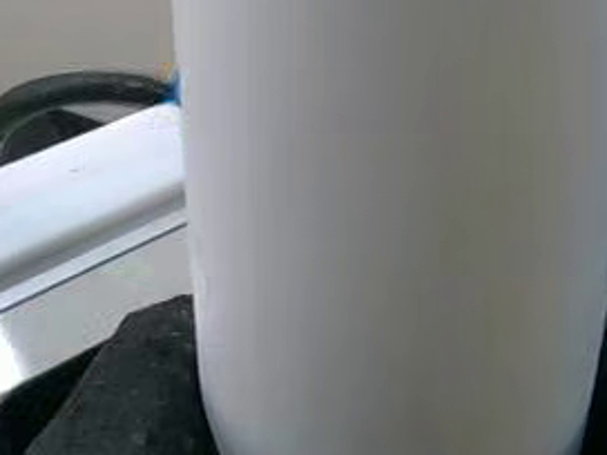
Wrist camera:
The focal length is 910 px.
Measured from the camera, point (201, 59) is 62 mm away.
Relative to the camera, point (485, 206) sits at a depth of 58 mm.
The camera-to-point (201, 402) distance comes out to 73 mm.
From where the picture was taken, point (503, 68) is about 59 mm away.
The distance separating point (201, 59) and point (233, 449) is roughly 30 mm.
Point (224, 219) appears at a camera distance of 64 mm.
